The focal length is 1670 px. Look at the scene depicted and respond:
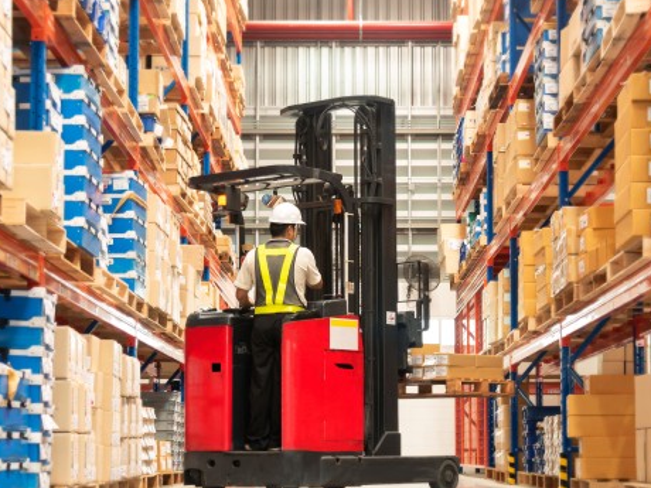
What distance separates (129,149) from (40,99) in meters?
3.02

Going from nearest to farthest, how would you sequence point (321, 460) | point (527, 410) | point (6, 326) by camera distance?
1. point (6, 326)
2. point (321, 460)
3. point (527, 410)

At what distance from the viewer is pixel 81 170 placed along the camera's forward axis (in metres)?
9.34

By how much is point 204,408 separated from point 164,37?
159 inches

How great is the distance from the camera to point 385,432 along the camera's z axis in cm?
1071

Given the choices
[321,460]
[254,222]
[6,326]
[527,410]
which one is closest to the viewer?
[6,326]

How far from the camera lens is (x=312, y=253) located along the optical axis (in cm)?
1057

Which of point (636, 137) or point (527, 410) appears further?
point (527, 410)

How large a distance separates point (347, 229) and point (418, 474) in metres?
2.11

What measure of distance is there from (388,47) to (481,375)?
11.3m

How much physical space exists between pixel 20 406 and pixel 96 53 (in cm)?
242

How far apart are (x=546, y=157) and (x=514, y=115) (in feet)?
4.53

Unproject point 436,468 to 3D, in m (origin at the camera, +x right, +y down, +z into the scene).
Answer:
(0.73, 1.48, 10.95)

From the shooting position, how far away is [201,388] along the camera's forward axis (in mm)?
10477

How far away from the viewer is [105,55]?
33.1 feet

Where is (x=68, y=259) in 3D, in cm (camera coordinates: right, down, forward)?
(-145, 9, 949)

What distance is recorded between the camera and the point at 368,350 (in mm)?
10750

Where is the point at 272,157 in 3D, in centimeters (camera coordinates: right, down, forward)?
(-79, -129, 2501)

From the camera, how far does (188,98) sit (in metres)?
15.2

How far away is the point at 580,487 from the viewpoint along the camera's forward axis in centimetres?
1165

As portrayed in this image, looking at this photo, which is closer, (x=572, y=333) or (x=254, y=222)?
(x=572, y=333)

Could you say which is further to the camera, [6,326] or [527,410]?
[527,410]

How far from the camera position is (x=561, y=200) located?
1206 cm
